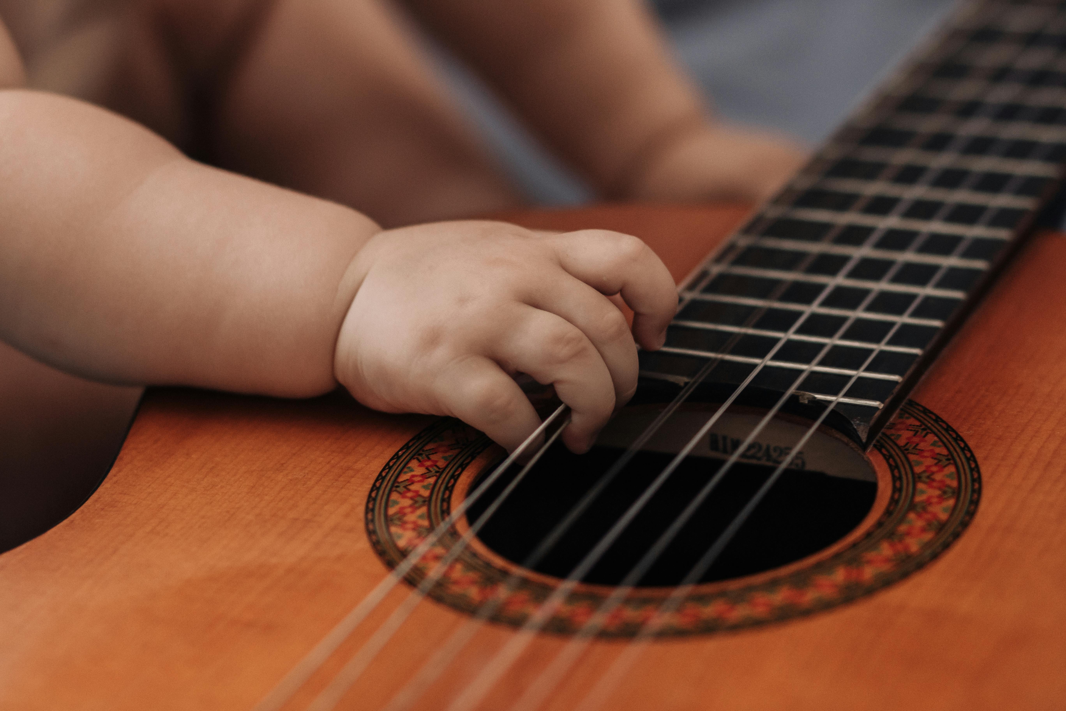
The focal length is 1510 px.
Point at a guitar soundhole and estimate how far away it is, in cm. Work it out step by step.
Location: (755, 546)
Endpoints: (467, 517), (876, 485)
Size in pixels = sqrt((876 - 467)^2 + (517 - 485)^2) = 410 px
Physical size: about 8.4 cm
Distance = focal length * physical size / size in pixels = 1510 * 8.4 / 410 = 30.9 cm
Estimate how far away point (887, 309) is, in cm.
35.1
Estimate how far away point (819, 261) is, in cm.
37.6
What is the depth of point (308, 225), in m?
0.337
